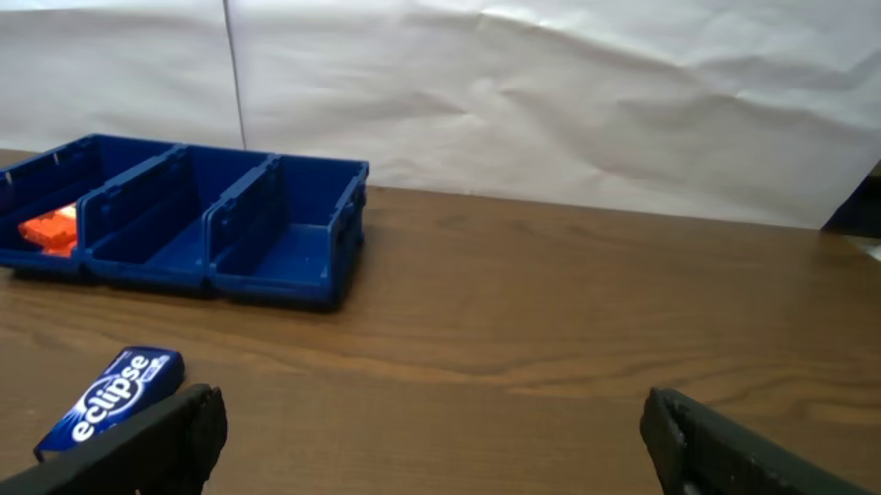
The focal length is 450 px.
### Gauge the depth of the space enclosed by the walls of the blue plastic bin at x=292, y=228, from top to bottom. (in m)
0.079 metres

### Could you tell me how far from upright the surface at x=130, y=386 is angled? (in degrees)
87°

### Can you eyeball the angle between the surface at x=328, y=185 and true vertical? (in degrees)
0°

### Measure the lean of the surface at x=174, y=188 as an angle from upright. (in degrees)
2°

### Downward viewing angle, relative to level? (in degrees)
30°

